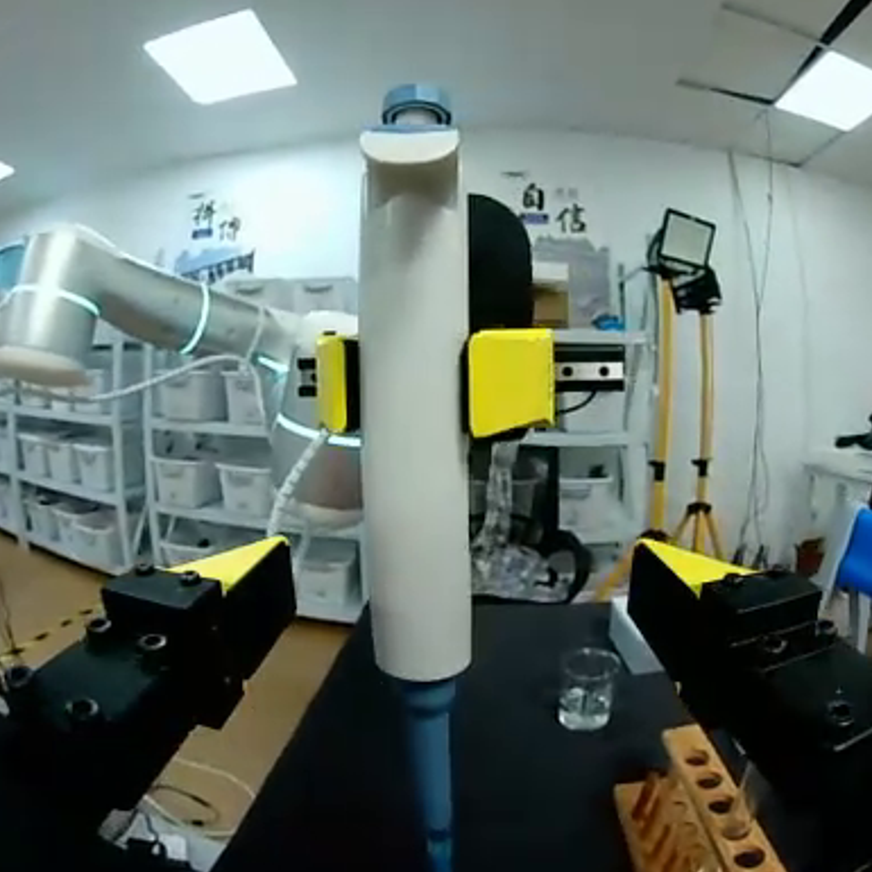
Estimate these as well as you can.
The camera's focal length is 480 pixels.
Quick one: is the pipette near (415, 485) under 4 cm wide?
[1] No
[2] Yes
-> [2]
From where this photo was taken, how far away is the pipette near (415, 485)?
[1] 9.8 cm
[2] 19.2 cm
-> [1]
